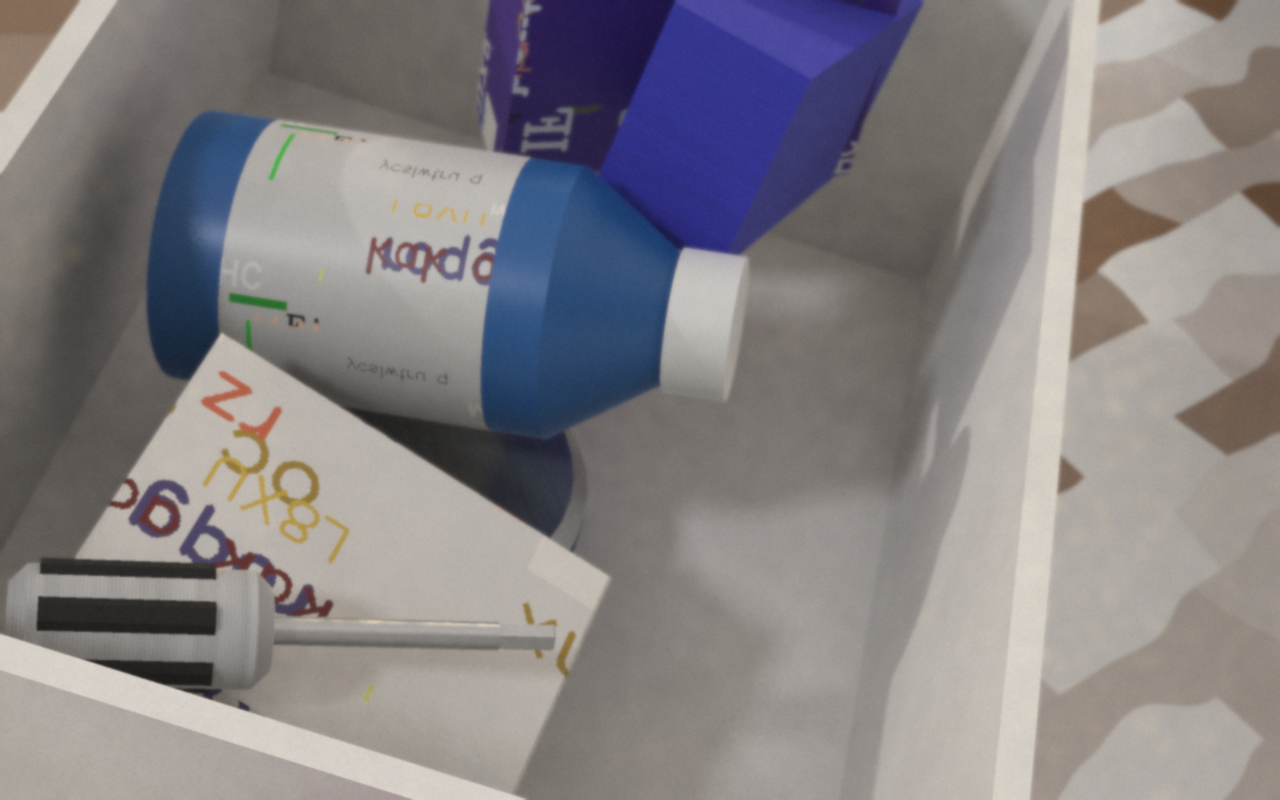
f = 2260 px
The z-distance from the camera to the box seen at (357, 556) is 42.2cm.
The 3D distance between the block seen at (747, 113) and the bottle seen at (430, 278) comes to 7.5cm.
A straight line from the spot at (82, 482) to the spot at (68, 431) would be 1.5cm long.
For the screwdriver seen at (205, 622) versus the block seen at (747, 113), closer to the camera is the screwdriver.
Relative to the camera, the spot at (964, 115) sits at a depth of 58.2cm.
